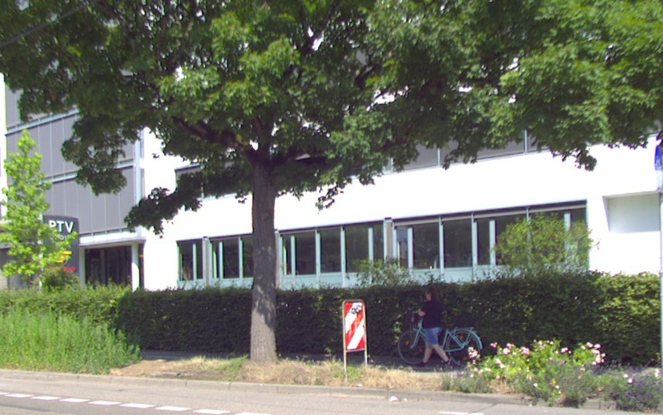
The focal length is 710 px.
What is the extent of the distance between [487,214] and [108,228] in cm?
1848

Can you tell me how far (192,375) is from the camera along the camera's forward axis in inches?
508

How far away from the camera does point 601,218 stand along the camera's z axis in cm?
2103

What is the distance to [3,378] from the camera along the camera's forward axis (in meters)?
15.3

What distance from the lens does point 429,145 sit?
1247cm

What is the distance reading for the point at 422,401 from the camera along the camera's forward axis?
9.88 meters

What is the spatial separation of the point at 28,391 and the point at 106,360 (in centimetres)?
273

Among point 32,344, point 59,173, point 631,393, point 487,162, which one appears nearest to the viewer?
point 631,393

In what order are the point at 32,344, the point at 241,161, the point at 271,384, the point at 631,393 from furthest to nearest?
the point at 32,344, the point at 241,161, the point at 271,384, the point at 631,393

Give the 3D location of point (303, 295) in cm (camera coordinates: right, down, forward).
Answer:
(-70, 207, 1704)

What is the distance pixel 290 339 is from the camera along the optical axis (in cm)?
1705

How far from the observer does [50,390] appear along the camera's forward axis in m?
12.0

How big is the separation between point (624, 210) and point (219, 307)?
477 inches

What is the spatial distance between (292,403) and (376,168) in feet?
17.1

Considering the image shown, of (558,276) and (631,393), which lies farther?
(558,276)

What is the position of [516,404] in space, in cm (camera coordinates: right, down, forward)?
(254, 262, 963)

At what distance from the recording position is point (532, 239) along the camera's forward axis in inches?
778

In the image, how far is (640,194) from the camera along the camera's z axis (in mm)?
21132

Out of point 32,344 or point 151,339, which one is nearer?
point 32,344

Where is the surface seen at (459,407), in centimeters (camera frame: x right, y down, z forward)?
(168, 255, 917)

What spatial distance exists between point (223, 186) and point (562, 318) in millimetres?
7661

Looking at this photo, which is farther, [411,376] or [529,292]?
[529,292]

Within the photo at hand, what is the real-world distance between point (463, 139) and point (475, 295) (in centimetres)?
444
